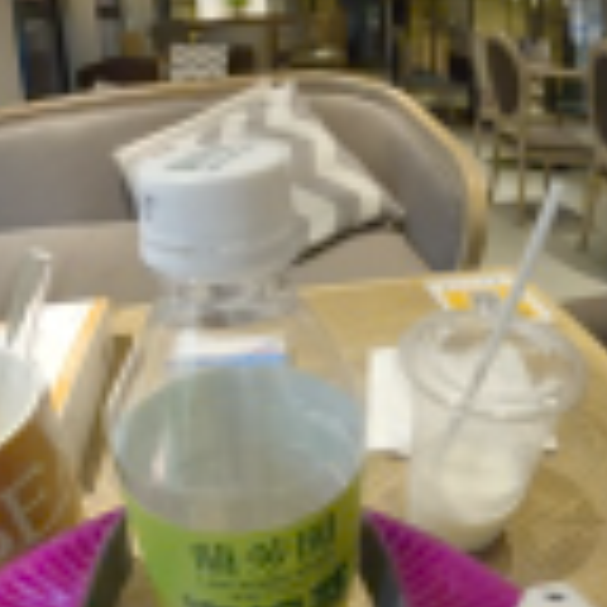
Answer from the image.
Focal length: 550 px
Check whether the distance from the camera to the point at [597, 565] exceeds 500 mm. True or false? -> false
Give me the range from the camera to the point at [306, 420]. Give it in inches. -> I'd say 3.9 in.
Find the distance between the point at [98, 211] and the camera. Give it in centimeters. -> It's roughly 131.6 cm from the lens.
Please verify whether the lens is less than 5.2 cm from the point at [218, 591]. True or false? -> false
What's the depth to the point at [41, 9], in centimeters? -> Roughly 329.4 cm.
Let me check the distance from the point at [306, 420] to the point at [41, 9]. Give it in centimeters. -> Close to 430.5 cm.
